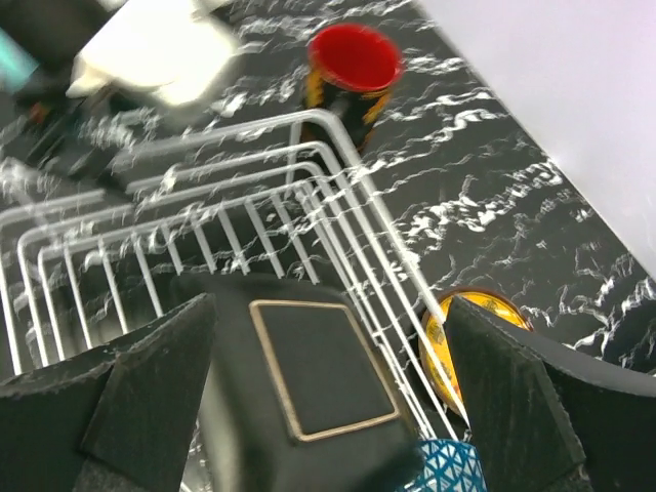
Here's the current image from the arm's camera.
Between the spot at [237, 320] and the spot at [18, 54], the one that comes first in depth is the spot at [18, 54].
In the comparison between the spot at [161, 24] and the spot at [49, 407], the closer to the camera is the spot at [49, 407].
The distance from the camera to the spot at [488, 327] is 10.7 cm.
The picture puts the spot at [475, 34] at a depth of 64.4 cm.
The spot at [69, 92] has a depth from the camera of 20.1 cm.
